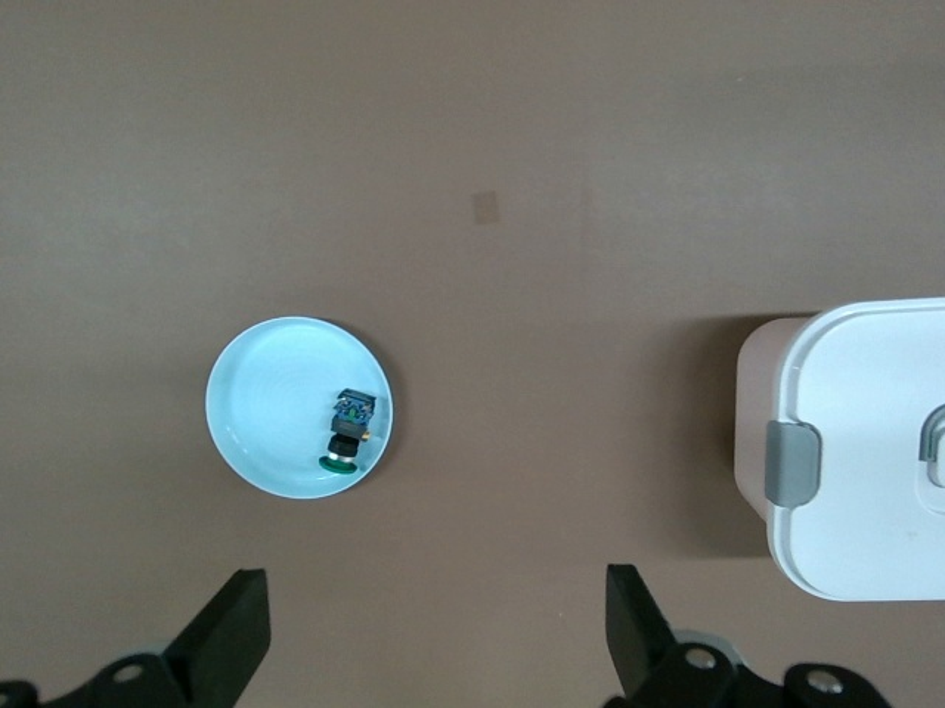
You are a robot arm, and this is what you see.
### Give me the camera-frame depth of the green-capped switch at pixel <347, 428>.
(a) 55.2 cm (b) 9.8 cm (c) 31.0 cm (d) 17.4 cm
(a)

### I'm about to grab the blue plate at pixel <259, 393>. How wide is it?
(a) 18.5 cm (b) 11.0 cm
(a)

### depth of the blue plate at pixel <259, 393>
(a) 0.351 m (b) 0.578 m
(b)

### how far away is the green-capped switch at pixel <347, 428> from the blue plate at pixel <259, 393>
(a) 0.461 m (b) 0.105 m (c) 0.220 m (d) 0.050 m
(b)

